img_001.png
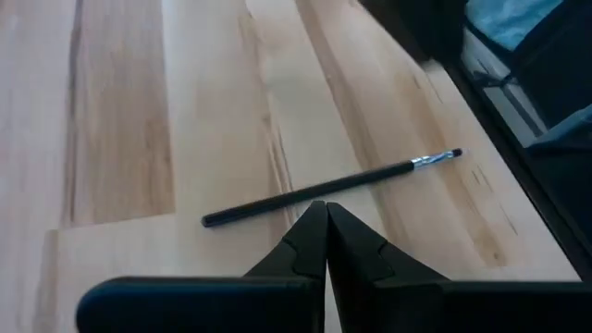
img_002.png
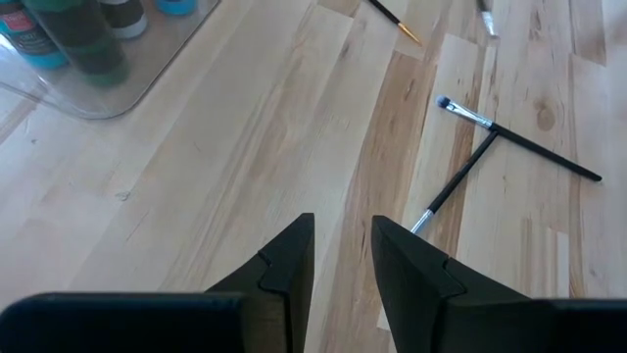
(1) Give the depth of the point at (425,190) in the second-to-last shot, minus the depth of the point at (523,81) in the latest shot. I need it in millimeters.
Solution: -151 millimeters
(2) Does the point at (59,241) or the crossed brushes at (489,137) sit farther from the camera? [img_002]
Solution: the crossed brushes at (489,137)
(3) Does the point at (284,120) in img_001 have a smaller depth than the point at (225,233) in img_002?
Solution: yes
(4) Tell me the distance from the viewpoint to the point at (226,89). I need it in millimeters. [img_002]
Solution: roughly 246 millimeters
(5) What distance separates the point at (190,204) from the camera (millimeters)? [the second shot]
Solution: roughly 207 millimeters
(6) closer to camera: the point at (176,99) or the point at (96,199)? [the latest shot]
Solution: the point at (96,199)
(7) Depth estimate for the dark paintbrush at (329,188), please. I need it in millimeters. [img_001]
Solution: roughly 140 millimeters
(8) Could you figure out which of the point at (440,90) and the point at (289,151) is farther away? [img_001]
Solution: the point at (440,90)
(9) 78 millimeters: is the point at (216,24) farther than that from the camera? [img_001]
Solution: yes
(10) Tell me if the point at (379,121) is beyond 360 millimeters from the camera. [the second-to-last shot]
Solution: no
